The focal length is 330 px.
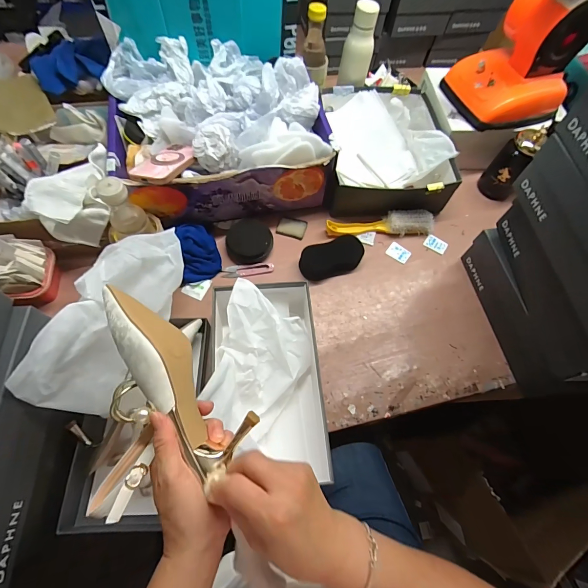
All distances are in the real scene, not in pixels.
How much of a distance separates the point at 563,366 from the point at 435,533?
85.3cm

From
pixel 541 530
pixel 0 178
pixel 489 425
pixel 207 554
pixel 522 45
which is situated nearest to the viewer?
pixel 207 554

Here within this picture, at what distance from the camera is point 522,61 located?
643 millimetres

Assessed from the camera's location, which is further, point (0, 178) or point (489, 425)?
point (489, 425)

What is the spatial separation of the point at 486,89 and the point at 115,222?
0.77 metres

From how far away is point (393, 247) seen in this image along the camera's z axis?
686mm

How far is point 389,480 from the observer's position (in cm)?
54.4

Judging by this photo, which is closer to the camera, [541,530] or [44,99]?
[44,99]

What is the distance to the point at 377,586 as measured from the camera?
0.937 feet

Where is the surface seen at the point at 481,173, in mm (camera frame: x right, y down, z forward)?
(435, -279, 755)

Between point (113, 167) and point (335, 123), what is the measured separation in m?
0.53

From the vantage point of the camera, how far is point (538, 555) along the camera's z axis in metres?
0.74

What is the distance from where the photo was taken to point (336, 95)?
2.542 ft

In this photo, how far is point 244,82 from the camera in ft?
1.94

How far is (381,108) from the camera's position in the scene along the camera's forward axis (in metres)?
0.75

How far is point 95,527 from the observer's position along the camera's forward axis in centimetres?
43.5

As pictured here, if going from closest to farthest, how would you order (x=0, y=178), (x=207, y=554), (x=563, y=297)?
1. (x=207, y=554)
2. (x=563, y=297)
3. (x=0, y=178)

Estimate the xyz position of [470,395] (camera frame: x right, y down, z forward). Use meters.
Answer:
(0.307, 0.176, 0.565)

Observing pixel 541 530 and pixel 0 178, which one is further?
pixel 541 530

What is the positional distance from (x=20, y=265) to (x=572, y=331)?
0.85 m

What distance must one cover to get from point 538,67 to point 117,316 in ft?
2.80

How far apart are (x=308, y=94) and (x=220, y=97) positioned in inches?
6.34

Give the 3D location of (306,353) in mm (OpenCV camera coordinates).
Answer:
(21, 98, 533)
